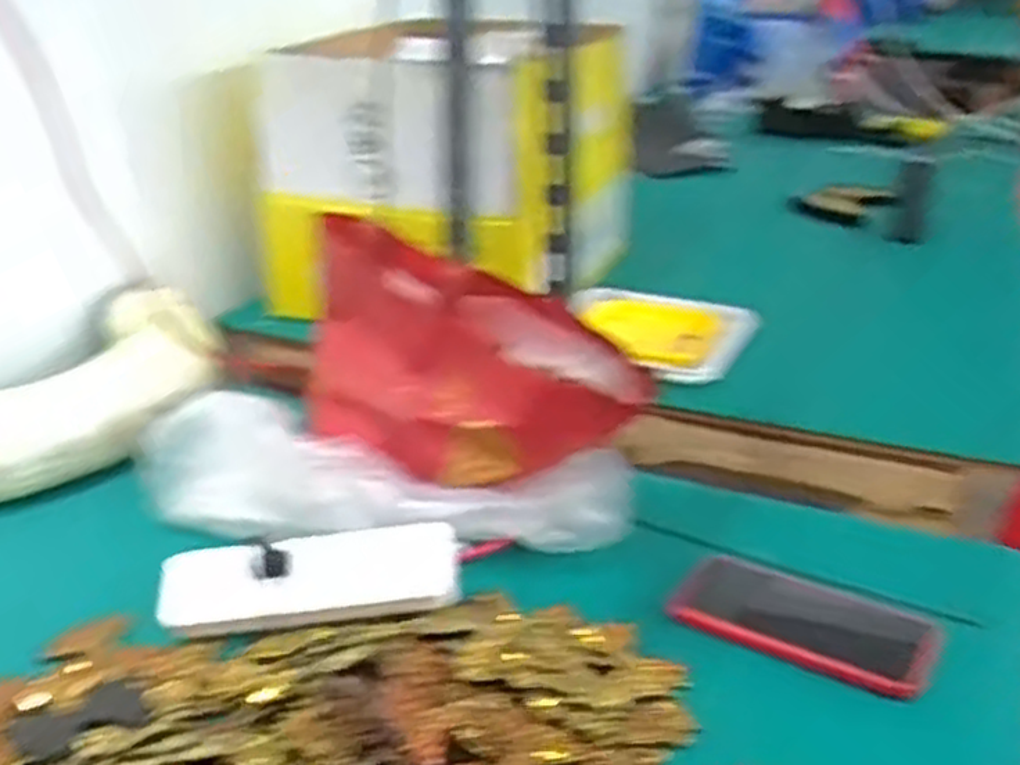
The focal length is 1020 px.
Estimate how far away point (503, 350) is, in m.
0.739
